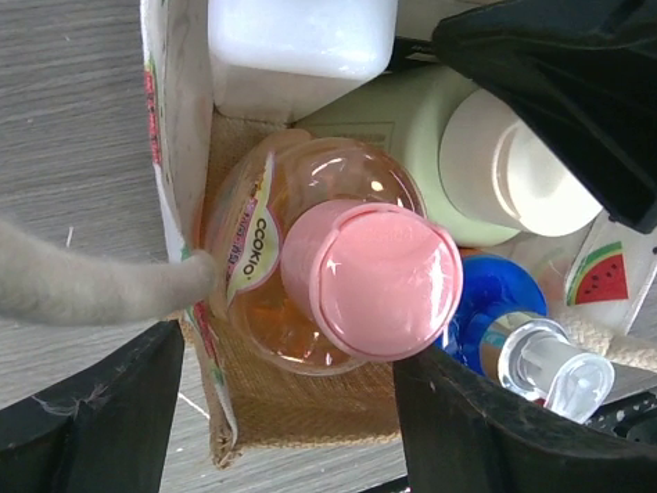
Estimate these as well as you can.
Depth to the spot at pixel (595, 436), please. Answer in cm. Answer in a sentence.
Relative to the camera, the spot at pixel (595, 436) sits at a depth of 7.7 cm.
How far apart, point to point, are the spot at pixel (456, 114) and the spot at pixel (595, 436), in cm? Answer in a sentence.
Measured in 3D, the distance from the spot at pixel (456, 114) to the spot at pixel (595, 436) is 12.5 cm.
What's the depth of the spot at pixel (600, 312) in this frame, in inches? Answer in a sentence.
From where the picture was taken, the spot at pixel (600, 312) is about 8.8 in away.
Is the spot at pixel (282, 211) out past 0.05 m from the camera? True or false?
True
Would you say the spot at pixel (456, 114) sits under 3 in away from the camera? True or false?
False
